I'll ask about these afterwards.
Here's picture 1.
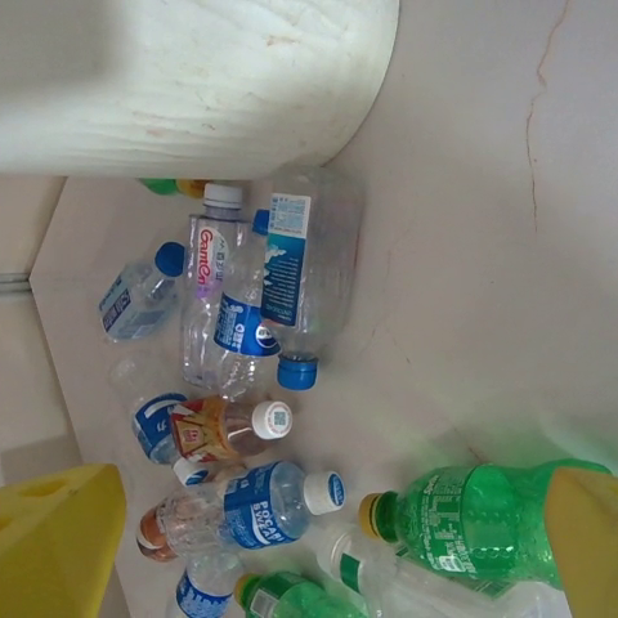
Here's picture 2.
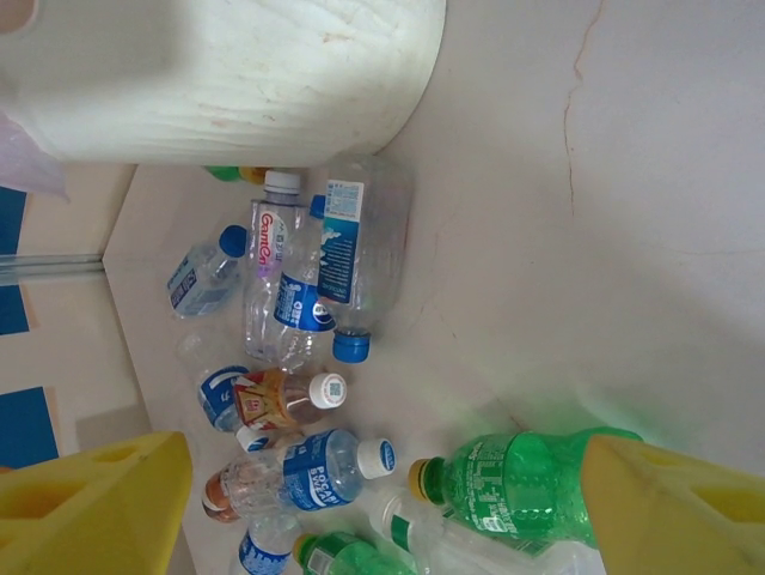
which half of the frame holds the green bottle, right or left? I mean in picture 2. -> right
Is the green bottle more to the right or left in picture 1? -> right
